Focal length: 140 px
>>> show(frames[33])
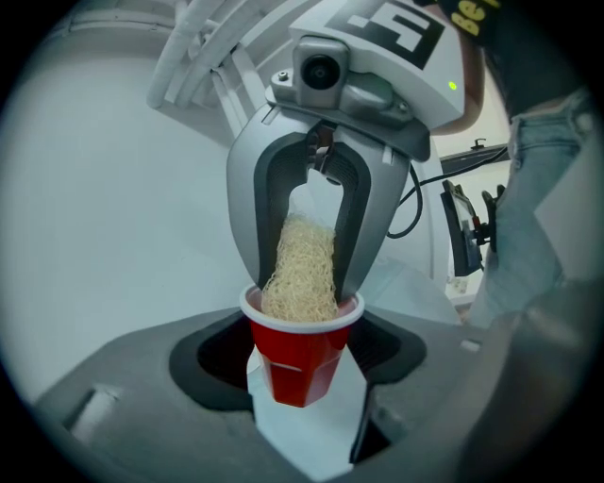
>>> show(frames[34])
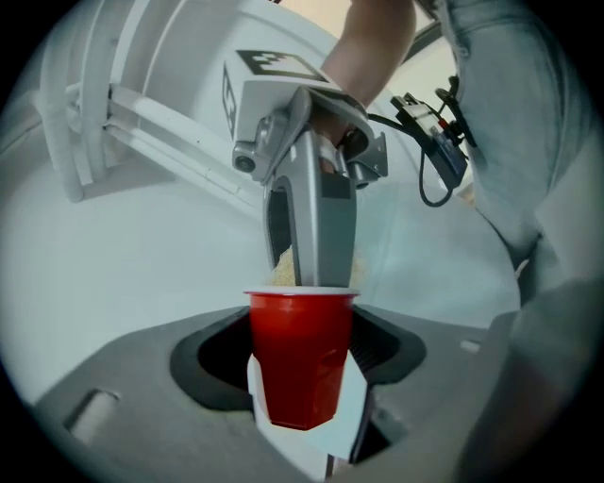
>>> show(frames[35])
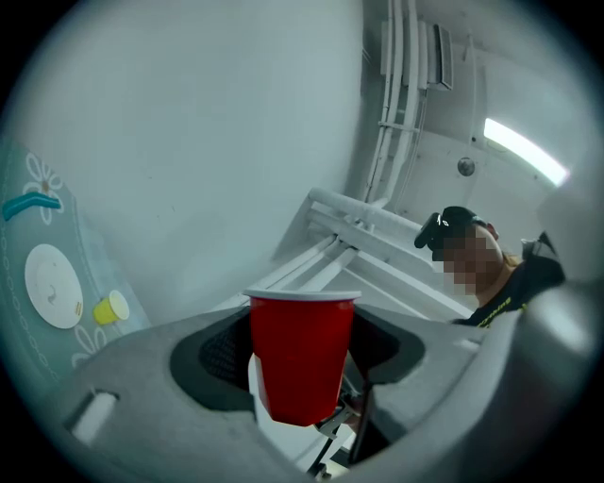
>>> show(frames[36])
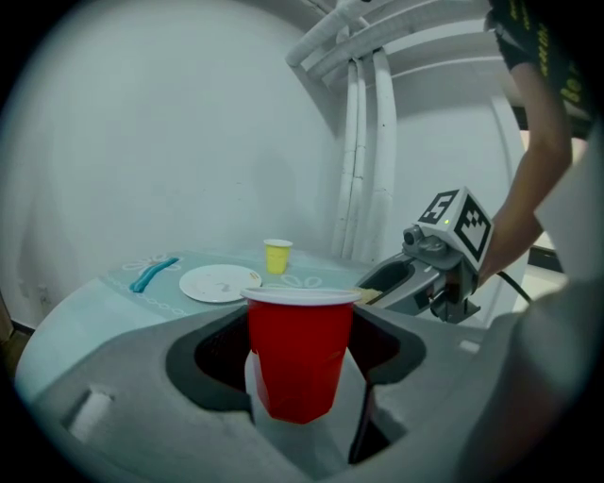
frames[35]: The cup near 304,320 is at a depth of 5.9 cm.
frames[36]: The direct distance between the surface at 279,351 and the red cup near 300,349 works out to 1.2 cm.
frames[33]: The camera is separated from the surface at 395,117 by 7.0 cm.
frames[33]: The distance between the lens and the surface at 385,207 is 8.9 cm.
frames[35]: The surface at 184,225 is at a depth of 58.6 cm.
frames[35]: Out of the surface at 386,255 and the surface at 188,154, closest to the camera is the surface at 188,154.
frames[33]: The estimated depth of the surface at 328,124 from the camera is 8.7 cm.
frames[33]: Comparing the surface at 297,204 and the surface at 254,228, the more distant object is the surface at 297,204.
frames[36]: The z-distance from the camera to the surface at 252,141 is 64.3 cm.
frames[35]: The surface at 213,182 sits 61.1 cm from the camera.
